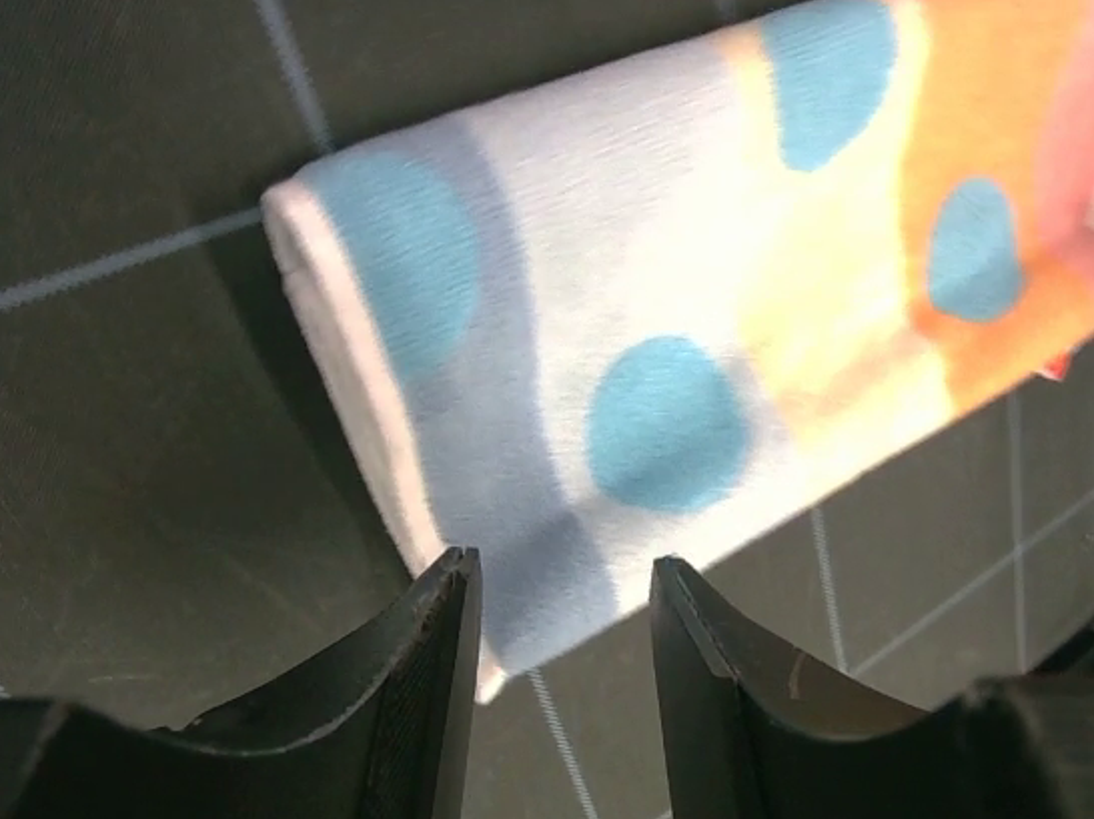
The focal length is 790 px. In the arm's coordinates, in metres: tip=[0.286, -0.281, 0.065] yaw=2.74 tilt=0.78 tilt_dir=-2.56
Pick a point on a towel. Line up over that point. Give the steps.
Towel: at (628, 305)
Going straight down, the gripper lands at: (495, 526)
Offset right in the picture ≈ 0.034 m
Offset up in the picture ≈ 0.048 m
Picture right, in the arm's axes = (cos(yaw), sin(yaw)) = (cos(2.74), sin(2.74)) = (-0.920, 0.391)
Picture up, in the arm's axes = (-sin(yaw), cos(yaw)) = (-0.391, -0.920)
Move = offset right × picture right + offset up × picture up = 0.034 × (-0.920, 0.391) + 0.048 × (-0.391, -0.920) = (-0.050, -0.031) m
Goal = tip + move = (0.286, -0.281) + (-0.050, -0.031) = (0.236, -0.312) m
Distance to move = √((-0.050)² + (-0.031)²) = 0.059 m
Lined up before the move (within 0.02 m)? 0.059 ≥ 0.02, so no
